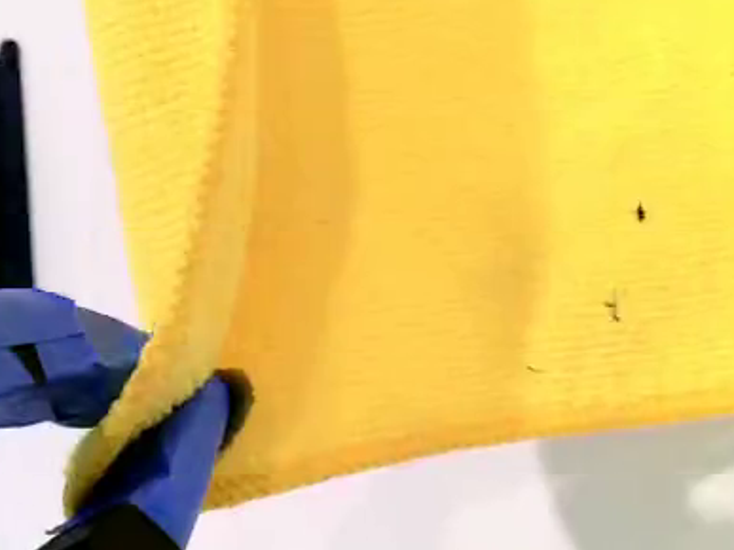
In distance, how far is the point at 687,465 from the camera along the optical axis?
180 millimetres

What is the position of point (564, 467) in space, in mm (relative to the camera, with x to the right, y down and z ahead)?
(45, 44, 202)

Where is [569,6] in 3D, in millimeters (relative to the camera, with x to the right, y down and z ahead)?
(37, -50, 166)

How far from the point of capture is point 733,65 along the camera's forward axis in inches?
6.20

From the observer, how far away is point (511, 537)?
0.710 ft

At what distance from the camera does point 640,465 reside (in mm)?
188

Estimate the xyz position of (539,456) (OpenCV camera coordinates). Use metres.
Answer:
(0.040, 0.043, 0.207)

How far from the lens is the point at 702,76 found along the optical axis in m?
0.16

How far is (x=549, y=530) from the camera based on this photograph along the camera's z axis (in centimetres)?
20.8

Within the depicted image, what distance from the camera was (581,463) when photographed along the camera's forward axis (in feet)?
0.65

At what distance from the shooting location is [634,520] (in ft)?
0.62

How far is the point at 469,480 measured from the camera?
0.740 feet
